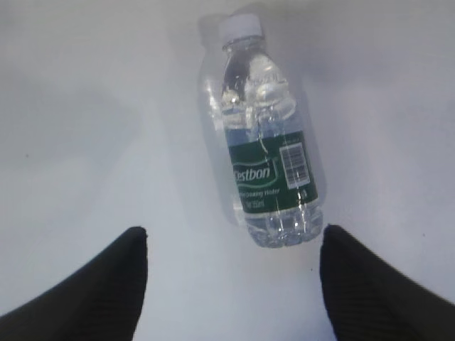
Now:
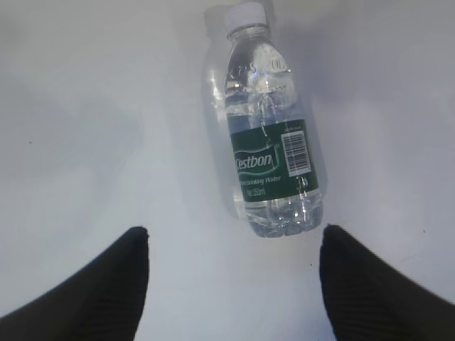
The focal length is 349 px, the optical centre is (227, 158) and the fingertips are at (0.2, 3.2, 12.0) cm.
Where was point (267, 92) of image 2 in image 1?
[264, 105]
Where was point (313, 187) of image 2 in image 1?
[312, 198]
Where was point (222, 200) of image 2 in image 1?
[221, 208]
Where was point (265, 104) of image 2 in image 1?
[262, 117]
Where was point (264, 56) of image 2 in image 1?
[261, 68]
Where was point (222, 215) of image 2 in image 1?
[221, 223]
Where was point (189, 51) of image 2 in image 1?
[184, 61]
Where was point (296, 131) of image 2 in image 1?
[295, 143]
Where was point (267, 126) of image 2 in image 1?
[265, 139]
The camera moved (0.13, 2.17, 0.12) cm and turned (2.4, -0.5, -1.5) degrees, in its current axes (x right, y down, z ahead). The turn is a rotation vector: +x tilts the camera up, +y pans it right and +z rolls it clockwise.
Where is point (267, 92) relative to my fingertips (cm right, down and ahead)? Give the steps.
Match in image 1: (264, 105)
Lens distortion: small
Corrected for the turn = (264, 105) rotated by (-2.4, 0.5, 1.5) degrees = (268, 121)
Disparity in y = 121 - 92 = 29 px
Pixels from centre = 121 - 158 = -37 px
Depth = (focal length * move down - pixels from centre * move ahead) / disparity = (349 * 2.17 - (-37) * 0.12) / 29 = (757.33 - (-4.44)) / 29 = 761.77 / 29 = 26.3 cm
Right of the camera = (x - centre x) * depth / focal length = (267 - 227) * 26.3 / 349 = 3.0 cm
Down from the camera = (y - centre y) * depth / focal length = (92 - 158) * 26.3 / 349 = -5.0 cm
Offset = (right, down, depth) - fingertips = (3.0, -5.0, 26.3) - (0.2, 3.2, 12.0) = (2.8, -8.2, 14.3) cm
Between the fingers? no
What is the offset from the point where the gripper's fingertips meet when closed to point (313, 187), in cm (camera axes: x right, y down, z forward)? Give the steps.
Match in image 1: (312, 198)
Lens distortion: small
Corrected for the turn = (312, 198) rotated by (-2.4, 0.5, 1.5) degrees = (314, 215)
Disparity in y = 215 - 187 = 28 px
Pixels from centre = 215 - 158 = 57 px
Depth = (focal length * move down - pixels from centre * move ahead) / disparity = (349 * 2.17 - 57 * 0.12) / 28 = (757.33 - 6.84) / 28 = 750.49 / 28 = 26.8 cm
Right of the camera = (x - centre x) * depth / focal length = (313 - 227) * 26.8 / 349 = 6.6 cm
Down from the camera = (y - centre y) * depth / focal length = (187 - 158) * 26.8 / 349 = 2.2 cm
Offset = (right, down, depth) - fingertips = (6.6, 2.2, 26.8) - (0.2, 3.2, 12.0) = (6.4, -1.0, 14.8) cm
Between the fingers? no
